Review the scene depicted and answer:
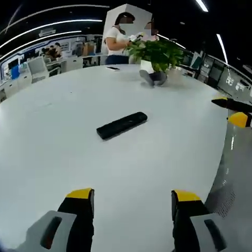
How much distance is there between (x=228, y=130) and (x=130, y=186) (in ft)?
1.60

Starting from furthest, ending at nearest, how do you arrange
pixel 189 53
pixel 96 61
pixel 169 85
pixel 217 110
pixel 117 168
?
1. pixel 189 53
2. pixel 96 61
3. pixel 169 85
4. pixel 217 110
5. pixel 117 168

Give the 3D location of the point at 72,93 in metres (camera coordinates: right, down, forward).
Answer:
(-0.244, -0.153, 0.451)

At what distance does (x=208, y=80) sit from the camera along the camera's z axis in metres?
3.86

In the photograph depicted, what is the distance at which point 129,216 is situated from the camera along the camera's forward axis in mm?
135

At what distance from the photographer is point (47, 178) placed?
6.52 inches

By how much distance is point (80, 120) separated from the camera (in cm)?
30.6

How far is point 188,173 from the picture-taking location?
0.20 meters

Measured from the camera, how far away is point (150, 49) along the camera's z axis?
542 mm

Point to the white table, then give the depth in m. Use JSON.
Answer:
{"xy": [55, 147], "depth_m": 0.227}

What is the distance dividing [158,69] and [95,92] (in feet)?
1.32

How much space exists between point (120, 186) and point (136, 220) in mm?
69

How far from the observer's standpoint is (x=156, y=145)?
0.844 feet

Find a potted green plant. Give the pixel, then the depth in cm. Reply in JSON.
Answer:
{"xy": [155, 54], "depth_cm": 54.0}

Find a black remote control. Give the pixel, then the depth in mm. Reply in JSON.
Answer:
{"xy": [121, 124], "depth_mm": 287}

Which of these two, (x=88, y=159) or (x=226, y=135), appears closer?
(x=88, y=159)

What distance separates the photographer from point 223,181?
177mm

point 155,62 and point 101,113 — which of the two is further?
point 155,62

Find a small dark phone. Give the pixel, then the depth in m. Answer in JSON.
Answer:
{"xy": [113, 68], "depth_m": 0.880}

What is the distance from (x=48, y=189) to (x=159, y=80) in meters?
0.70

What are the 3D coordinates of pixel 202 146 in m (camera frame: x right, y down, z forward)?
(0.224, 0.056, 0.266)
